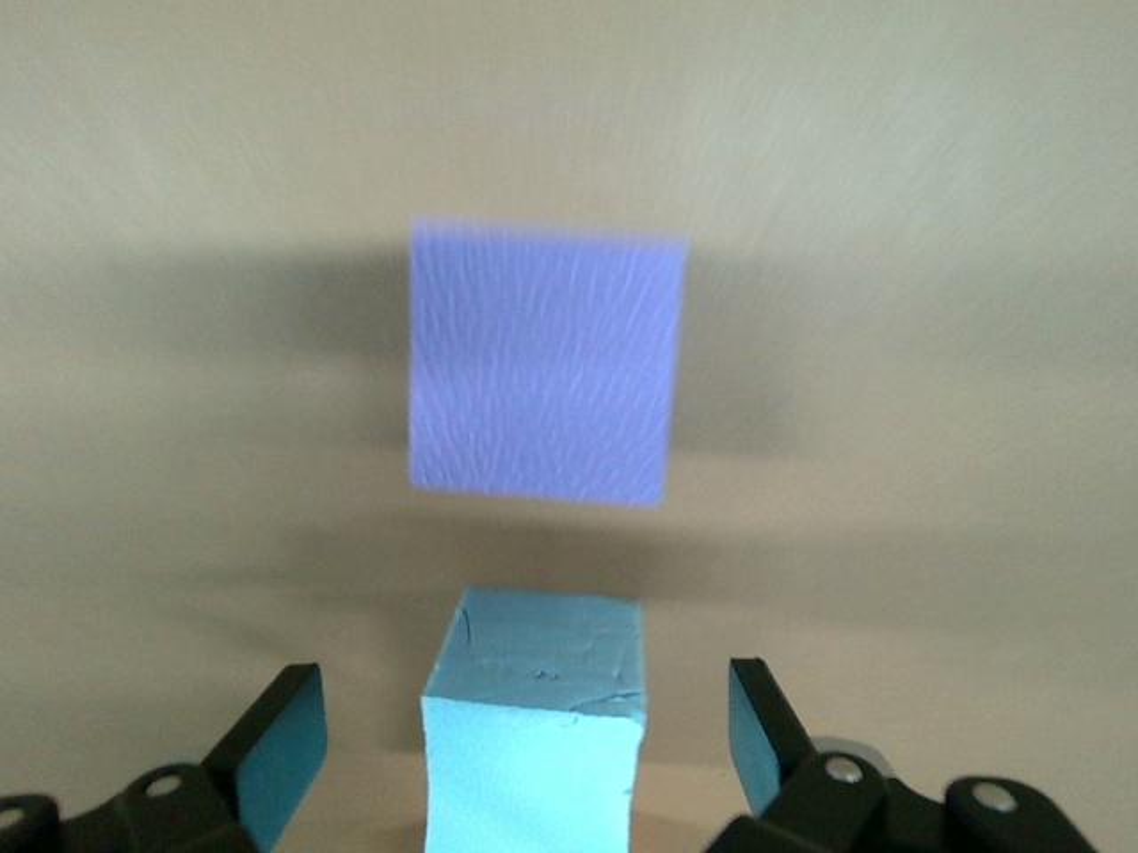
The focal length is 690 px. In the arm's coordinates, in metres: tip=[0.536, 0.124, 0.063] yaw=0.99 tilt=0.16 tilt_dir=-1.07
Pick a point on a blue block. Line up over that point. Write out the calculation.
Blue block: pixel (543, 661)
Where the gripper would land: (553, 558)
Error right in the picture ≈ 0.000 m
Error up in the picture ≈ -0.013 m
Picture right, in the arm's axes = (cos(yaw), sin(yaw)) = (cos(0.99), sin(0.99)) = (0.549, 0.836)
Picture up, in the arm's axes = (-sin(yaw), cos(yaw)) = (-0.836, 0.549)
Move = error right × picture right + error up × picture up = 0.000 × (0.549, 0.836) + (-0.013) × (-0.836, 0.549) = (0.011, -0.007) m
Goal = tip + move = (0.536, 0.124) + (0.011, -0.007) = (0.547, 0.117) m
Length of the move = √(0.011² + (-0.007)²) = 0.013 m
Lined up already (within 0.02 m)? 0.013 < 0.02, so yes
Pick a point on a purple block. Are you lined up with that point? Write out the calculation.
Purple block: pixel (548, 363)
Where the gripper would land: (553, 558)
Error right in the picture ≈ 0.006 m
Error up in the picture ≈ 0.075 m
Picture right, in the arm's axes = (cos(yaw), sin(yaw)) = (cos(0.99), sin(0.99)) = (0.549, 0.836)
Picture up, in the arm's axes = (-sin(yaw), cos(yaw)) = (-0.836, 0.549)
Move = error right × picture right + error up × picture up = 0.006 × (0.549, 0.836) + 0.075 × (-0.836, 0.549) = (-0.059, 0.046) m
Goal = tip + move = (0.536, 0.124) + (-0.059, 0.046) = (0.477, 0.170) m
Length of the move = √((-0.059)² + 0.046²) = 0.075 m
Lined up (within 0.02 m)? 0.075 ≥ 0.02, so no
